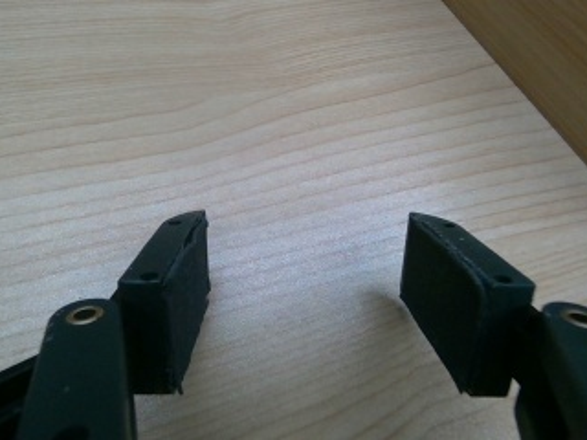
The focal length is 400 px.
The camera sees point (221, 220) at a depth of 118 millimetres.
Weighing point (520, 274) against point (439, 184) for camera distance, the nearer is point (520, 274).
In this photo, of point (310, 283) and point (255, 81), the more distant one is point (255, 81).
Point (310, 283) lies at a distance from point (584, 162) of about 112 millimetres.
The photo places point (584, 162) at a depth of 148 millimetres.
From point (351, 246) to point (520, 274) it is 55 millimetres.
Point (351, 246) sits 119 millimetres from the camera.
